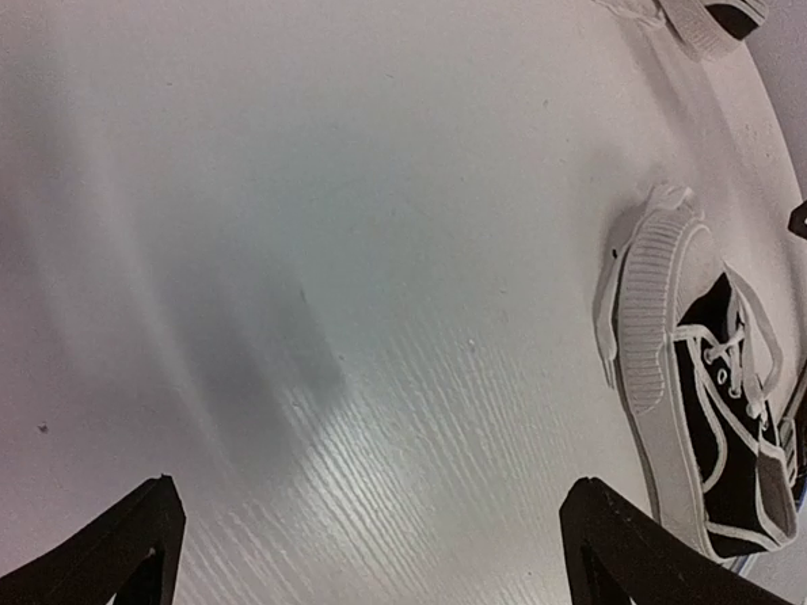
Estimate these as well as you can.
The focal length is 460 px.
- Measure the sideways offset of the shoe at (680, 312) from the jaws.
A) right by 15.6 cm
B) left by 15.6 cm
- A
- How far ahead of the fingertips is the shoe at (680, 312), measured along the gripper's pointing direction?
A) 29.5 cm
B) 18.4 cm
C) 11.5 cm
D) 7.2 cm
- C
